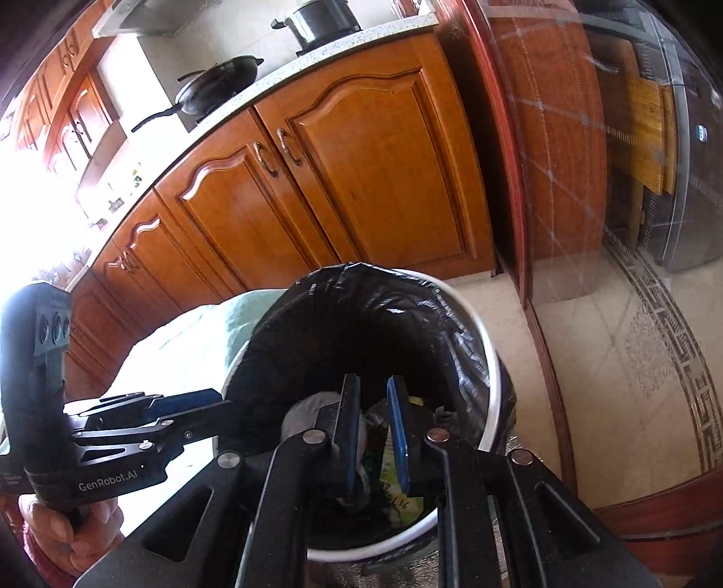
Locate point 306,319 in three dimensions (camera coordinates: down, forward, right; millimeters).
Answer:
(8, 238, -53)

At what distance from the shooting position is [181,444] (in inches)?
4.47

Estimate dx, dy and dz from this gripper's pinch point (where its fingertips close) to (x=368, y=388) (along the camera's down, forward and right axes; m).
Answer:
(0.048, 0.166, 0.000)

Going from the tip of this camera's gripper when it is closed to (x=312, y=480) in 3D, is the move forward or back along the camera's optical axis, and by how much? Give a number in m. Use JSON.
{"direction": "back", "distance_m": 0.065}

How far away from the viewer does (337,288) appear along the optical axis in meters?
0.225

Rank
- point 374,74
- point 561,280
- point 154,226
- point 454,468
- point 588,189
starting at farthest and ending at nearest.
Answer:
1. point 154,226
2. point 374,74
3. point 561,280
4. point 588,189
5. point 454,468

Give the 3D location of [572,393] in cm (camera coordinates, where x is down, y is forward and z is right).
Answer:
(15.3, 39.5, 37.8)

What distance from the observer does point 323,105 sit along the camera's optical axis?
0.497 meters

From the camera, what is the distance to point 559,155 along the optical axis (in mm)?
261

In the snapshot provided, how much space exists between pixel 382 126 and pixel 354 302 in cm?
50.4

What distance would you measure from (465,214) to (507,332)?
33.8 cm

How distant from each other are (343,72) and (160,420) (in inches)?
25.91

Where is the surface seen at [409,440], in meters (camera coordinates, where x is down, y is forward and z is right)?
(0.039, 0.078, 0.013)

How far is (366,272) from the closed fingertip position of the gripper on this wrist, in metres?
0.097

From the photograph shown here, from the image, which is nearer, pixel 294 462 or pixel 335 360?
pixel 294 462

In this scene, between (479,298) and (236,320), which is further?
(479,298)

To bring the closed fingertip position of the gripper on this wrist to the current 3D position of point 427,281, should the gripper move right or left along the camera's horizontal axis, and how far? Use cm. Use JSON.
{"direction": "right", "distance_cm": 3.6}

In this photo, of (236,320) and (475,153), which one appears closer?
(236,320)

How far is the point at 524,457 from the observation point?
0.064 meters

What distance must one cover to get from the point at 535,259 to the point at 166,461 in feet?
2.238

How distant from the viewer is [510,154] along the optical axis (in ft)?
1.412

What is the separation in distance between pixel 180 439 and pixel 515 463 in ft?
0.506

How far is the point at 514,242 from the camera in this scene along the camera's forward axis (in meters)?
0.660

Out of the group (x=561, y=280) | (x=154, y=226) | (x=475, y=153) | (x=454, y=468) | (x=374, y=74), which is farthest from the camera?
(x=154, y=226)

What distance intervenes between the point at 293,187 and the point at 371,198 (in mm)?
207

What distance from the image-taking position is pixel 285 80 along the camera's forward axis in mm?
439

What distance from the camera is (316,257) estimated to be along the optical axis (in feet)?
2.692
